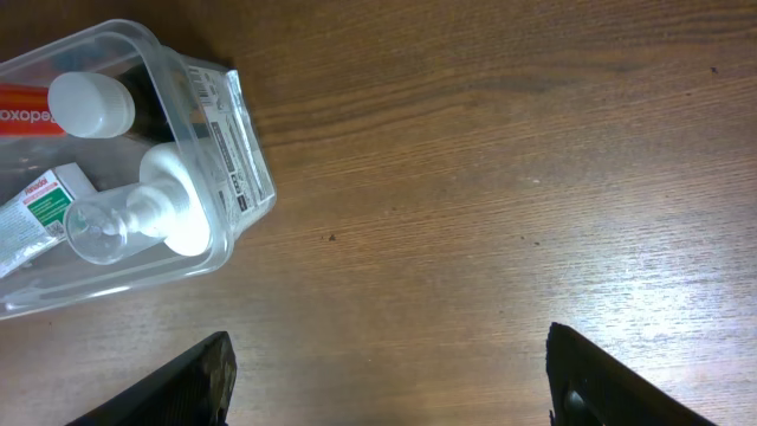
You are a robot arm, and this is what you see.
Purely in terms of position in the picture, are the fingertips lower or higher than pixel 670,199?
Lower.

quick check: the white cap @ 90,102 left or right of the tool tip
Left.

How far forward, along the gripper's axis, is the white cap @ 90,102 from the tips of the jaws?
Approximately 10.9 centimeters.

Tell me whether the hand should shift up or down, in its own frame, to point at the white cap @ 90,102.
Up.

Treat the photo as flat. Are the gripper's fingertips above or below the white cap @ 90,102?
Below.

